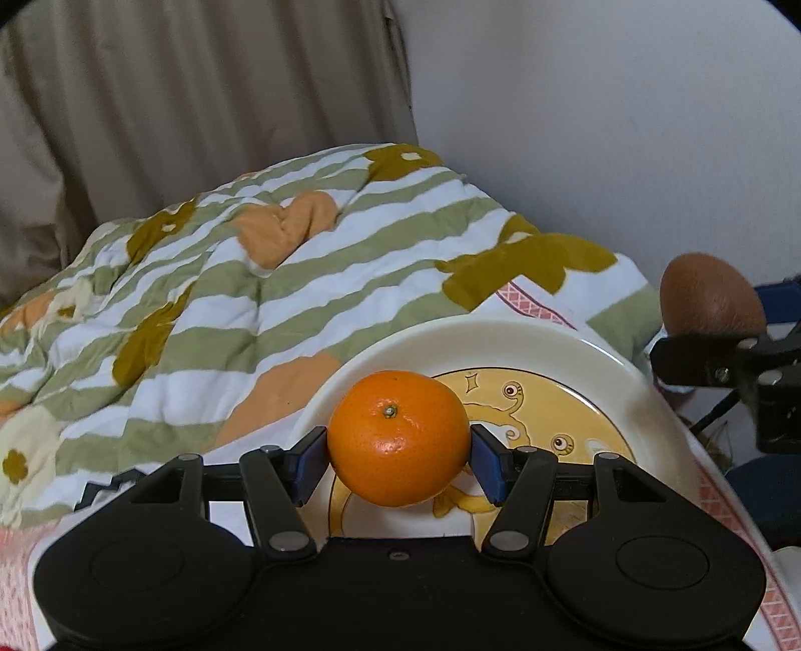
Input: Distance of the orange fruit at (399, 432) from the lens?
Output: ~12.7 cm
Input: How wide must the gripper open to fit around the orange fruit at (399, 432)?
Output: ~5.4 cm
